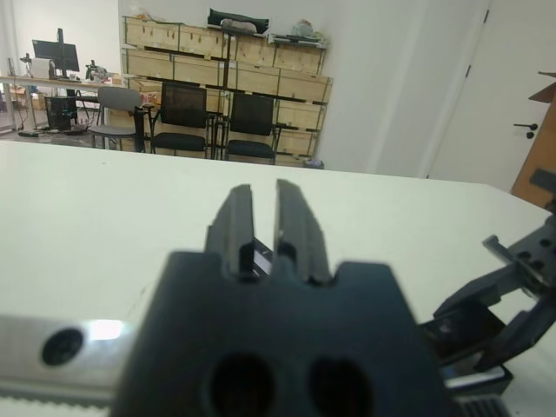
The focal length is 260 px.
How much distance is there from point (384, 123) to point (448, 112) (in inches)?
26.05

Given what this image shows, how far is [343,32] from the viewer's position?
242.5 cm

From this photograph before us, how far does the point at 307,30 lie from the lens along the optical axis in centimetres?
250.7

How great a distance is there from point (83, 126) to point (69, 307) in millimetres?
4178

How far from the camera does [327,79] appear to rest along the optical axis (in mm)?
2592

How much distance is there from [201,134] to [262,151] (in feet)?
2.344

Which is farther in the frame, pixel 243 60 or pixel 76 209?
pixel 243 60

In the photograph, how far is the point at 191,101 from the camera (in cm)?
225.0

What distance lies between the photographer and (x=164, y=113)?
225.3 cm

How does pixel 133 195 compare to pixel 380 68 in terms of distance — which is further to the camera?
pixel 380 68

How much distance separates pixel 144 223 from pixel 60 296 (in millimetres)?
132

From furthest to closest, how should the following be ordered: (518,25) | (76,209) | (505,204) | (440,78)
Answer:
1. (440,78)
2. (518,25)
3. (505,204)
4. (76,209)

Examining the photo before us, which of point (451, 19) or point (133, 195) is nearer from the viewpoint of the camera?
point (133, 195)

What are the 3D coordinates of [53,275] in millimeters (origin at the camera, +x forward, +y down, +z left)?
(232, 60, 191)

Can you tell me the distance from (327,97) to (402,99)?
2.501 ft

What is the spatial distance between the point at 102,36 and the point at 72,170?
3.987 meters

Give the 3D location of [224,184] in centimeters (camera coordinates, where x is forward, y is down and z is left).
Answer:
(49.8, -4.9, 7.4)

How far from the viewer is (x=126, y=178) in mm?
455

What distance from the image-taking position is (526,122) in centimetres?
189.0

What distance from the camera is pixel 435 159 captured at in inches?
110.08

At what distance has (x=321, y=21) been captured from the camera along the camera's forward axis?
8.398 feet

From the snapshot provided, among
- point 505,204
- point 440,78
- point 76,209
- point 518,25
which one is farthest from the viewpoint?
point 440,78

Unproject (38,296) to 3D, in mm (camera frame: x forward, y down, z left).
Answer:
(211, 72, 187)
